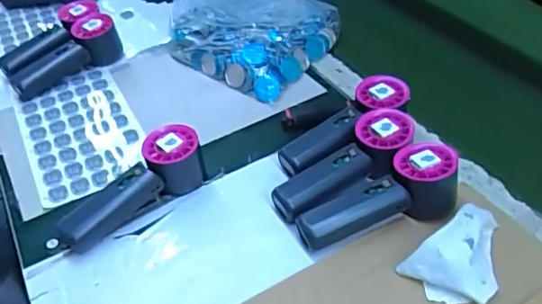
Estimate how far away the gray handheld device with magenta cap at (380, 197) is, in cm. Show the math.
Edge pixels: (296, 219), (457, 178)
Real span ~ 15.5 cm
Span in the image = sqrt((457 - 296)**2 + (219 - 178)**2) = 166 px
Focal length ~ 510 px
Distance = focal length * real span / span in the image = 510 * 15.5 / 166 = 47.6 cm
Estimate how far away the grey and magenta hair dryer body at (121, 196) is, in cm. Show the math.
Edge pixels: (57, 225), (199, 144)
Real span ~ 16.2 cm
Span in the image = sqrt((199 - 57)**2 + (225 - 144)**2) = 163 px
Distance = focal length * real span / span in the image = 510 * 16.2 / 163 = 50.7 cm
